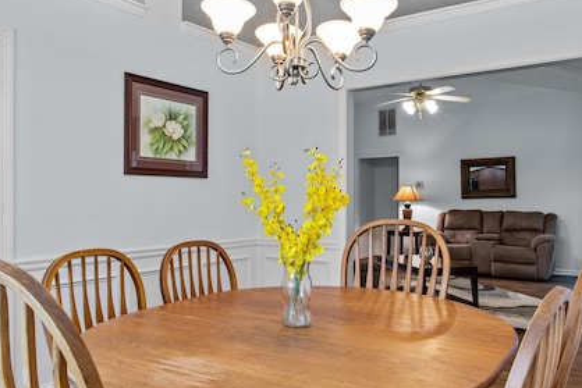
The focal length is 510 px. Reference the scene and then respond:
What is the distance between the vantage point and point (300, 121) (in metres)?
3.99

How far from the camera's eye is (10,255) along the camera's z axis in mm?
2463

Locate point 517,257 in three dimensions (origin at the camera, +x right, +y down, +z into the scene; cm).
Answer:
(317, 90, 726)

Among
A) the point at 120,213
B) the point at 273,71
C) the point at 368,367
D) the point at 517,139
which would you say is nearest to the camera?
the point at 368,367

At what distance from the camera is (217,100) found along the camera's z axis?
3.82 metres

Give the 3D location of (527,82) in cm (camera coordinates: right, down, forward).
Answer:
(320, -151, 706)

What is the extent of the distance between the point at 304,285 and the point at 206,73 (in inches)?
98.0

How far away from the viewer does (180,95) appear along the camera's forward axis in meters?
3.47

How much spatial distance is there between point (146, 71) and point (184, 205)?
0.92m

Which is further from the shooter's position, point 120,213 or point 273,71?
point 120,213

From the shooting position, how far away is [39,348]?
2.65 meters

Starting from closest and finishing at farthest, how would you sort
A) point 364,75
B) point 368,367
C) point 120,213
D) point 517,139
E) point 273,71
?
1. point 368,367
2. point 273,71
3. point 120,213
4. point 364,75
5. point 517,139

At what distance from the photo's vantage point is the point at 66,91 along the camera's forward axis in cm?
275

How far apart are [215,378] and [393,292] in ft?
4.09

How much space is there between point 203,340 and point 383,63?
271 cm

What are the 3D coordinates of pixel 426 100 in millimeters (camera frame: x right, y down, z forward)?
(1730, -1192, 6596)

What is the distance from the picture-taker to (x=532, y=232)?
7493mm

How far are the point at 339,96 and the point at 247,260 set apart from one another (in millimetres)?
1467

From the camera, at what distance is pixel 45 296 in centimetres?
75

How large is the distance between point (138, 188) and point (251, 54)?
1662mm

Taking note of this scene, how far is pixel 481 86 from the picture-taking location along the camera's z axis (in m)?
8.45

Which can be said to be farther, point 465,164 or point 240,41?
point 465,164
